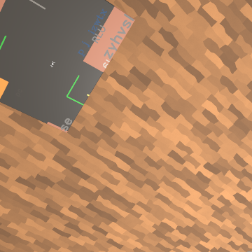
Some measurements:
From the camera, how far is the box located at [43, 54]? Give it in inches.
~13.2 inches.
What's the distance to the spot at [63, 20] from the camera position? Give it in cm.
~32.5 centimetres.
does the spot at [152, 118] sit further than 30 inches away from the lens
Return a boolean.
False
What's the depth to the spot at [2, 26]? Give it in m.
~0.312 metres.
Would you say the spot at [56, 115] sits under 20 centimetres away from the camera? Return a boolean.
False
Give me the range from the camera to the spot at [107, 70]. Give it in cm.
~39.2 centimetres.
